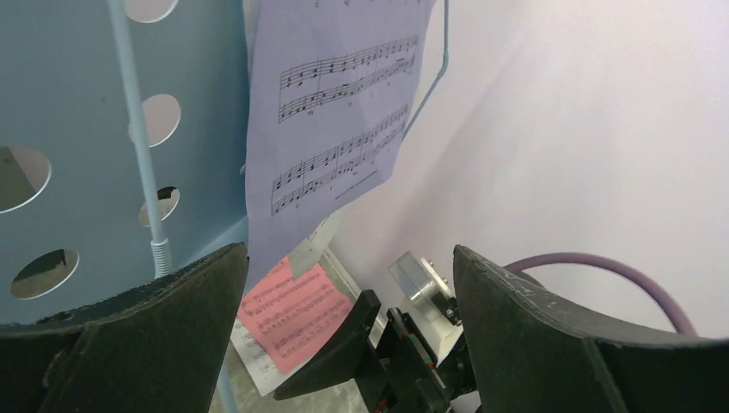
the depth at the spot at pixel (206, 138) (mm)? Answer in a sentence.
The spot at pixel (206, 138) lies at roughly 150 millimetres from the camera.

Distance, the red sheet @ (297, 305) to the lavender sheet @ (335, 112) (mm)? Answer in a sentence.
Measured point to point, the red sheet @ (297, 305) and the lavender sheet @ (335, 112) are 588 millimetres apart.

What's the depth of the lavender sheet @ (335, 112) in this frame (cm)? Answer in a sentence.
The distance from the camera to the lavender sheet @ (335, 112) is 18.8 centimetres.

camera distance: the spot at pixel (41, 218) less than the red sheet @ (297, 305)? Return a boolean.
true

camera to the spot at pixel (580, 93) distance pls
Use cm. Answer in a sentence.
Measured from the camera, the spot at pixel (580, 93) is 49.2 centimetres away.

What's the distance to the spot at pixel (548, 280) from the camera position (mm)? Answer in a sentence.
The distance from the camera to the spot at pixel (548, 280) is 569 millimetres.

